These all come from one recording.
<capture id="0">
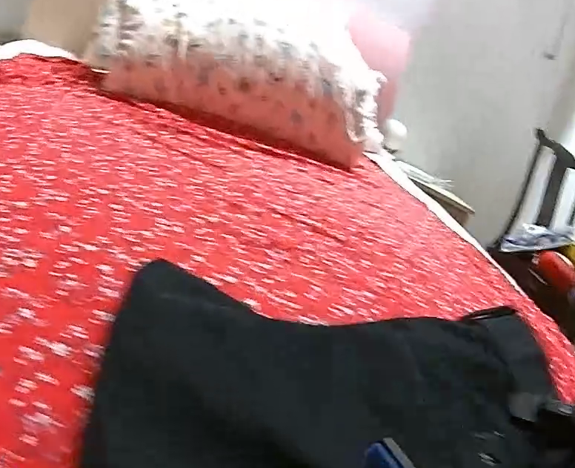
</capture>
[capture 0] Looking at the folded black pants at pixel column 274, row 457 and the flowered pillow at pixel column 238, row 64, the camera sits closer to the folded black pants.
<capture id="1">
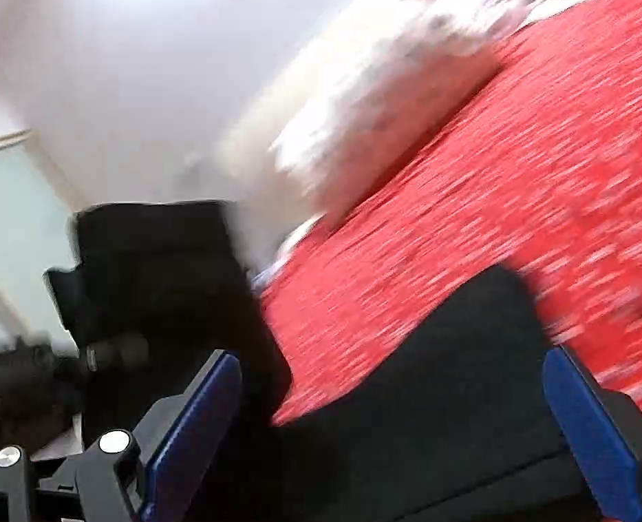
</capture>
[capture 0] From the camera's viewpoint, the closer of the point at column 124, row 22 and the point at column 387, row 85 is the point at column 124, row 22.
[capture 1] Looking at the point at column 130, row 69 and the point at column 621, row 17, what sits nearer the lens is the point at column 621, row 17.
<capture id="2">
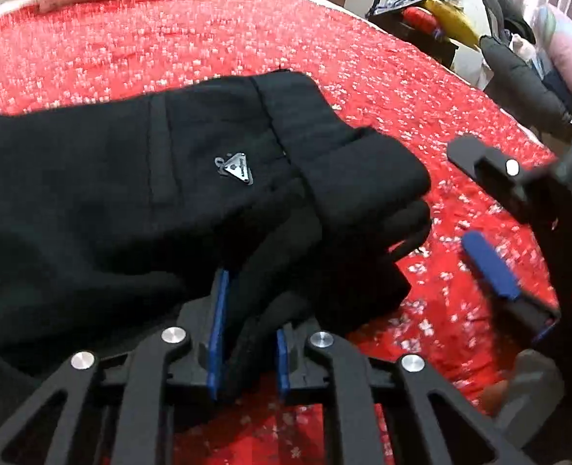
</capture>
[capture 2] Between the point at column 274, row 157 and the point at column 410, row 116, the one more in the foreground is the point at column 274, row 157.
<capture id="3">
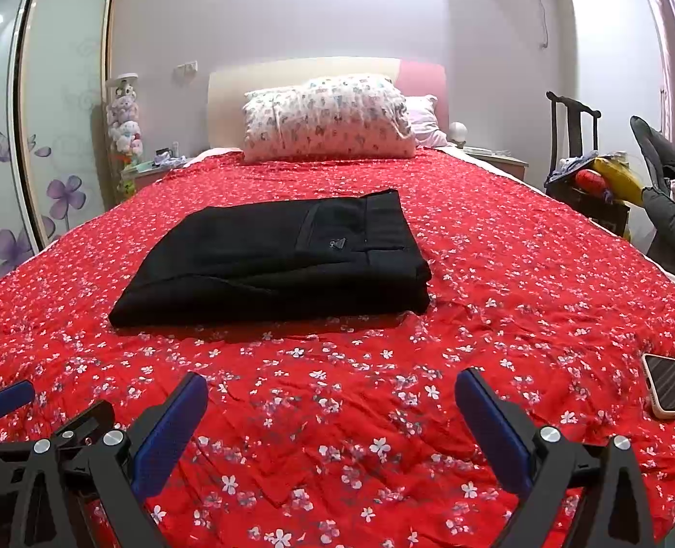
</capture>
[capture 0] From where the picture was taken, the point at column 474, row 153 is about 226 centimeters away.
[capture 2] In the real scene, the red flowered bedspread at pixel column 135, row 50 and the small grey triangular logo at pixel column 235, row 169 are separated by 38 centimeters, point to point.
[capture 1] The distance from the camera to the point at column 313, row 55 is 172 centimeters.
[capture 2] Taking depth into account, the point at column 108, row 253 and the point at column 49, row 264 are 3 centimeters apart.
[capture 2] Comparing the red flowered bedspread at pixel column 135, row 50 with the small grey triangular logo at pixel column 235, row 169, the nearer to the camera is the small grey triangular logo.
